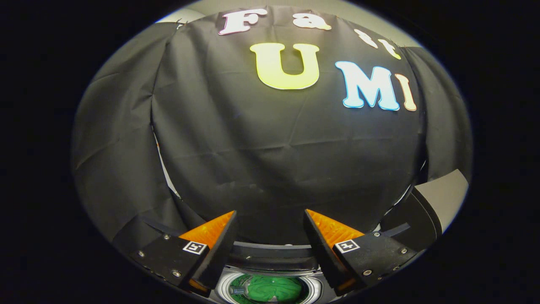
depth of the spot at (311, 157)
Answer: 600 mm
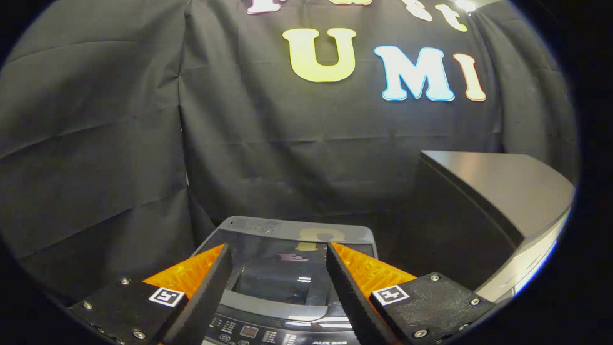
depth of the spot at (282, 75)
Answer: 734 mm
